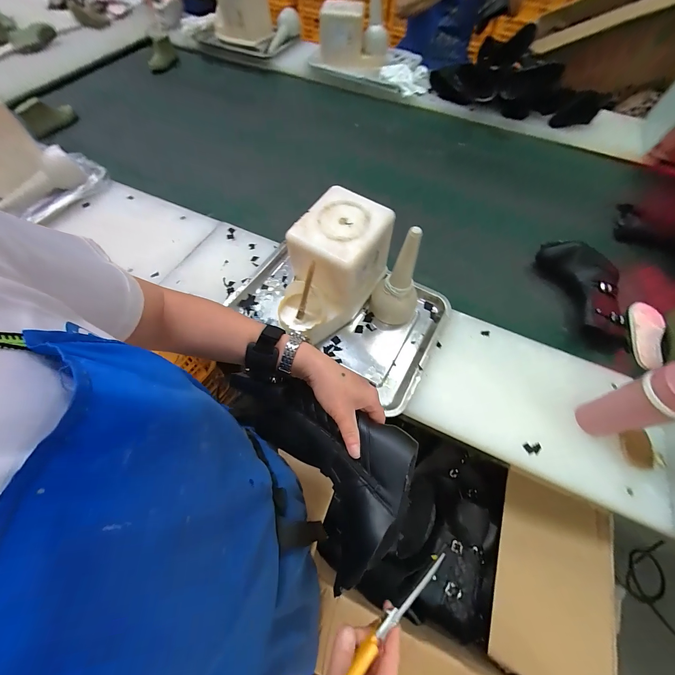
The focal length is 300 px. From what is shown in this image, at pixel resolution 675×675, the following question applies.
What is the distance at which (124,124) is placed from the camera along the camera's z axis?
100.6 cm

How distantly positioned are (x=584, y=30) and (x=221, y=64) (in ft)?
4.046

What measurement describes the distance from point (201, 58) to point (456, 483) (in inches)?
62.14

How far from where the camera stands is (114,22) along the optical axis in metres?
1.136

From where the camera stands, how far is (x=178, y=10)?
1.123 meters

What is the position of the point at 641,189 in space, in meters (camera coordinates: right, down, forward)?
(0.877, -0.427, 0.872)

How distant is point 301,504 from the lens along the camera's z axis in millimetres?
375

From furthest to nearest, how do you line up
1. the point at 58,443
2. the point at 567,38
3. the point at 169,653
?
the point at 567,38
the point at 169,653
the point at 58,443

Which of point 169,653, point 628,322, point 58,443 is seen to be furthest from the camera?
point 628,322

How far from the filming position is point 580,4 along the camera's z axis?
1.229m

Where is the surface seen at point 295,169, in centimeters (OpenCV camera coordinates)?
(-15.1, -61.3, 110.3)

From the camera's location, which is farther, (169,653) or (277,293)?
(277,293)

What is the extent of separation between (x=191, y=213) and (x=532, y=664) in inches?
42.74

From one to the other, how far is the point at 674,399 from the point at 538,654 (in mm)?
469

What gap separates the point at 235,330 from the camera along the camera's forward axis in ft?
1.107

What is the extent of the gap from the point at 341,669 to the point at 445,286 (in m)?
0.690

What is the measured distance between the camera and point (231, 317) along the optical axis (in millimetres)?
343

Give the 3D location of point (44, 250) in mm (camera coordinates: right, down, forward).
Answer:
(-194, -58, 201)

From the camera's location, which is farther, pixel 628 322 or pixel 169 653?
pixel 628 322

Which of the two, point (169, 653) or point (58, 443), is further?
point (169, 653)

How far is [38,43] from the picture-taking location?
1130mm

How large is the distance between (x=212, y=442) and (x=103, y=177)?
85.3cm

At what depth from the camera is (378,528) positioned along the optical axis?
29.3 cm
